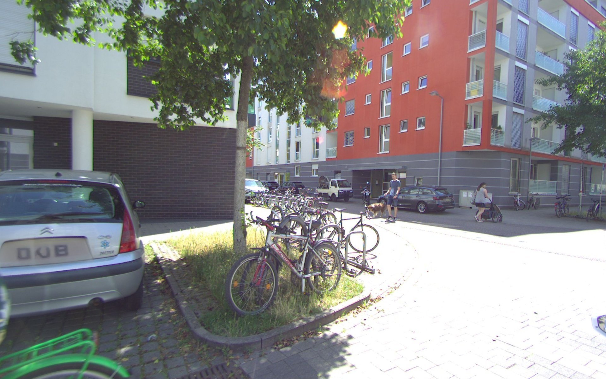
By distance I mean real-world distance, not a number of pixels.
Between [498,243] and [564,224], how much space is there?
806cm

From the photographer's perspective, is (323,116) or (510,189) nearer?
(323,116)

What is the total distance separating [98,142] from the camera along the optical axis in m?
9.77

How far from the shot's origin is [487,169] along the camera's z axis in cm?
1985

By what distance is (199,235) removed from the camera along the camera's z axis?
21.7 ft

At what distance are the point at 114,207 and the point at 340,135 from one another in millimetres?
28327

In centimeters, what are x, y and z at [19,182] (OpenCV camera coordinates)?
(-101, -3, 109)

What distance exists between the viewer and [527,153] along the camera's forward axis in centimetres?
2216

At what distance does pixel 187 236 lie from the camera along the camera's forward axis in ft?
21.5

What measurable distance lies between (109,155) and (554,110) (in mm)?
20539

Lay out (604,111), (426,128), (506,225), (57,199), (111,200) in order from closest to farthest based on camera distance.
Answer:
(57,199)
(111,200)
(506,225)
(604,111)
(426,128)

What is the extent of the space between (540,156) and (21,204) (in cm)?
3078

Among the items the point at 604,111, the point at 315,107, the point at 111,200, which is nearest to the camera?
the point at 111,200

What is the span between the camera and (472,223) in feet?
38.0

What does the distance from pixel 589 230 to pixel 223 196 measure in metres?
12.9

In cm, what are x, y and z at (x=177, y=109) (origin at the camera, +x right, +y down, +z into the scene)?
(-248, -154, 602)

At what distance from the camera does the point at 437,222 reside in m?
11.5

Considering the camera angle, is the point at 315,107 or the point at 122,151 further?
the point at 122,151

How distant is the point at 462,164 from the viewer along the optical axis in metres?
20.2

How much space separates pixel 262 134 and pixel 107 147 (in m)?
37.2

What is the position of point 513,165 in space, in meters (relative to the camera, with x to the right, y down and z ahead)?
(14.21, -1.74, 21.17)

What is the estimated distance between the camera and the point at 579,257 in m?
6.50

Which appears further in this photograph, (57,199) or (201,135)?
(201,135)
